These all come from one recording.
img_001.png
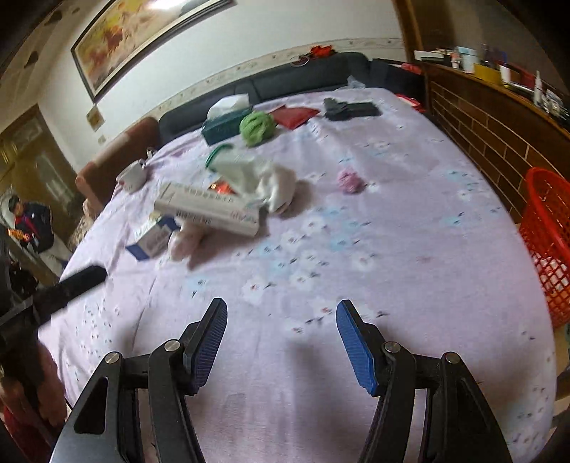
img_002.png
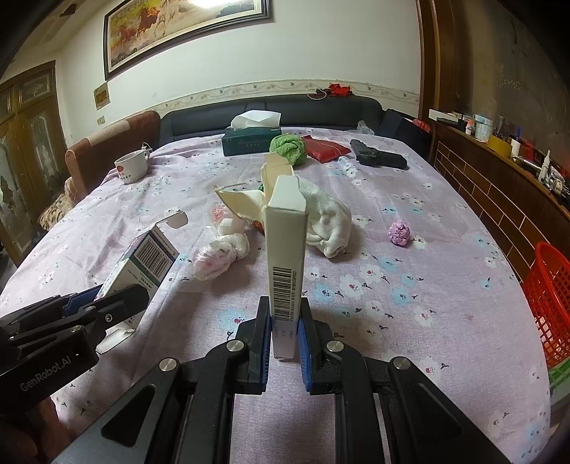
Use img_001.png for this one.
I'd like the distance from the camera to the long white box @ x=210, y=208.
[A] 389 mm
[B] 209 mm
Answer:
[B] 209 mm
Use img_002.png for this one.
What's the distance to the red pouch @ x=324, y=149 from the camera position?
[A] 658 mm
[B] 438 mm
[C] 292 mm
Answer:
[B] 438 mm
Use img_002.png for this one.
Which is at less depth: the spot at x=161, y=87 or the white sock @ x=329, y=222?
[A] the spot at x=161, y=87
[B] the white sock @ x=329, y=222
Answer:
[B] the white sock @ x=329, y=222
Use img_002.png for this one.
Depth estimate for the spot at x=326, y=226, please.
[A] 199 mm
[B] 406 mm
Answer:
[A] 199 mm
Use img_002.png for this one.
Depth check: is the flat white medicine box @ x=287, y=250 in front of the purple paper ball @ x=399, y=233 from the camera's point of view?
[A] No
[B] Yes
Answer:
[B] Yes
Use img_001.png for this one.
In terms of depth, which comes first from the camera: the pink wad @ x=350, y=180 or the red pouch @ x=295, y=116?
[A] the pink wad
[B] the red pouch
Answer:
[A] the pink wad
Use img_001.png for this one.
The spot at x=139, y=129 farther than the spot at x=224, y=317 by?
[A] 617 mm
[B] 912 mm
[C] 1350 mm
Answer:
[C] 1350 mm
